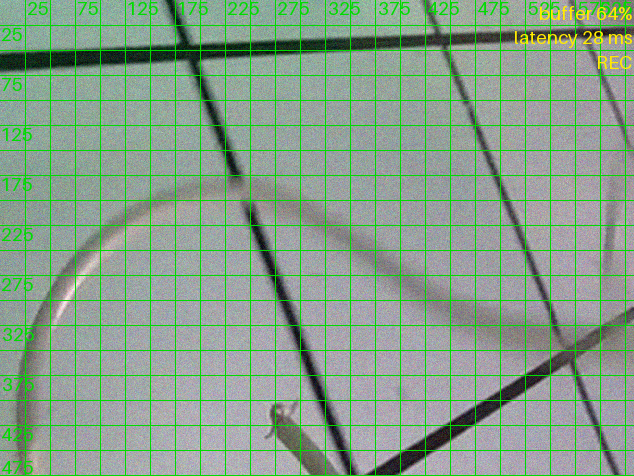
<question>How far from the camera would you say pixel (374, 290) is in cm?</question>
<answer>22.1 cm.</answer>
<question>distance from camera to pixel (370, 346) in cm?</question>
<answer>21.3 cm.</answer>
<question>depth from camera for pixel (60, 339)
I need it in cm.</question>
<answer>16.0 cm.</answer>
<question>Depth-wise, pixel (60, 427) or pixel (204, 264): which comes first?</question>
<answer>Pixel (60, 427).</answer>
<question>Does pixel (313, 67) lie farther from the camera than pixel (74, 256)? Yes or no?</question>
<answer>Yes.</answer>
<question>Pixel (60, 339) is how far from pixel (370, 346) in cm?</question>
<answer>7.7 cm.</answer>
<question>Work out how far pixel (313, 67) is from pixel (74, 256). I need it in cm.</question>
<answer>9.1 cm.</answer>
